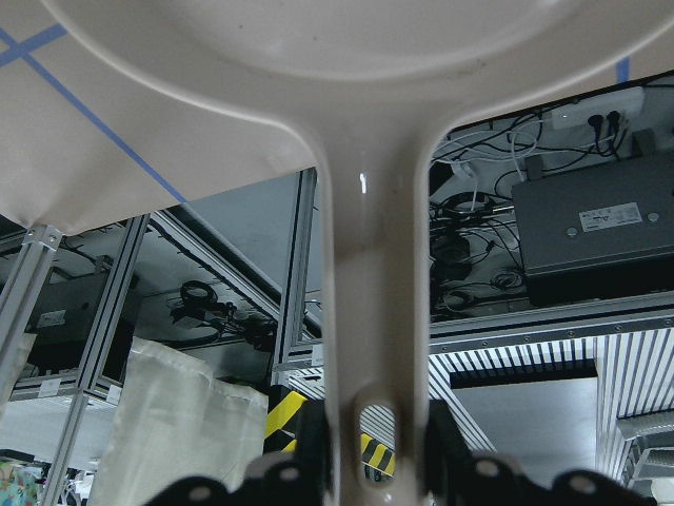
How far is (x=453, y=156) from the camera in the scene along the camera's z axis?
143.2cm

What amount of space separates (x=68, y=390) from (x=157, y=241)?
28.00 inches

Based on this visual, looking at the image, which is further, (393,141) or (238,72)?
(238,72)

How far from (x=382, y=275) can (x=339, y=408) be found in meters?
0.04

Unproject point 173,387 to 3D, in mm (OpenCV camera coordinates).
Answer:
(-549, 442, 1627)

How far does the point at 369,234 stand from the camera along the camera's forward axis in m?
0.13

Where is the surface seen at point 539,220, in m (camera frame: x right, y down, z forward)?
(0.550, -0.092, 1.334)

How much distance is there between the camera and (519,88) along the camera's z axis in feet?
0.47

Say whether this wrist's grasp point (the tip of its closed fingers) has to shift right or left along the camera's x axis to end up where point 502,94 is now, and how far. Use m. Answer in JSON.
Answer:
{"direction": "right", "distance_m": 0.036}

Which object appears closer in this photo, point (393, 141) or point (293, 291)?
point (393, 141)

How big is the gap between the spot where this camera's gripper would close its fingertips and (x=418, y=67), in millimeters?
124

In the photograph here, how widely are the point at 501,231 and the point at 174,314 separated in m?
1.58

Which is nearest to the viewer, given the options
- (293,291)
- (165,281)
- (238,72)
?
(238,72)

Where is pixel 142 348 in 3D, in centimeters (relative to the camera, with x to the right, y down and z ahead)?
(-62.3, 29.9, 155.7)

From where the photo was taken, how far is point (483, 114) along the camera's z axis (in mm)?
133

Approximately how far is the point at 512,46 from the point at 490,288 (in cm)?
196.4

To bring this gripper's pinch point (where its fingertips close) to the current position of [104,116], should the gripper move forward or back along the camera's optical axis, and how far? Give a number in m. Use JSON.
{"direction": "forward", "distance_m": 0.320}

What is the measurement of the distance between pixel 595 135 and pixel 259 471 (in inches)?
56.82

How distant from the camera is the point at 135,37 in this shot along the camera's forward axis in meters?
0.14

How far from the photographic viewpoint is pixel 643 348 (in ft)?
3.02

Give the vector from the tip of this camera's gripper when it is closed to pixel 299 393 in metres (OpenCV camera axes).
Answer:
(-0.106, 0.279, 1.024)

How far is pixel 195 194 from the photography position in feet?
1.90

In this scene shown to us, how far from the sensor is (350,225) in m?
0.13

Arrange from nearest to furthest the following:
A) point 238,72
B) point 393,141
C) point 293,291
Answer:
point 393,141 < point 238,72 < point 293,291

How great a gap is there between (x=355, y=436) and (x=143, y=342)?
62.13 inches

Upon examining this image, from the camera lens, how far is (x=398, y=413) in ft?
0.44
